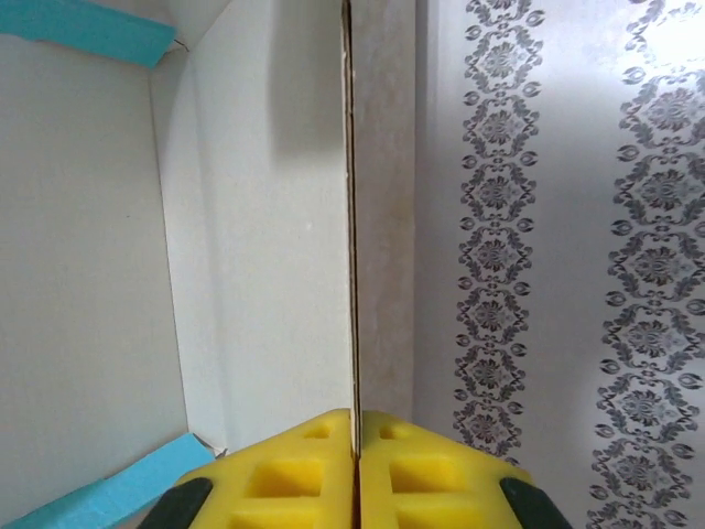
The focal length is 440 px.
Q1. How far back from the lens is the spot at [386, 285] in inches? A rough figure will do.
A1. 16 in.

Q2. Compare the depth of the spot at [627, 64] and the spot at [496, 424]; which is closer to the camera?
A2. The spot at [627, 64].

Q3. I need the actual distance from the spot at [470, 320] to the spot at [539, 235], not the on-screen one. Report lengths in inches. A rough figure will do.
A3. 4 in.

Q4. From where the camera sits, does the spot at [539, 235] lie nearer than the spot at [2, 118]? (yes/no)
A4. No.

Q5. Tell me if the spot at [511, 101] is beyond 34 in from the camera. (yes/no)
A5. No.

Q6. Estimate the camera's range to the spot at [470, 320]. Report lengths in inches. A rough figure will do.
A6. 17 in.

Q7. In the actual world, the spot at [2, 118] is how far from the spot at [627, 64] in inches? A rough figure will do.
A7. 16 in.

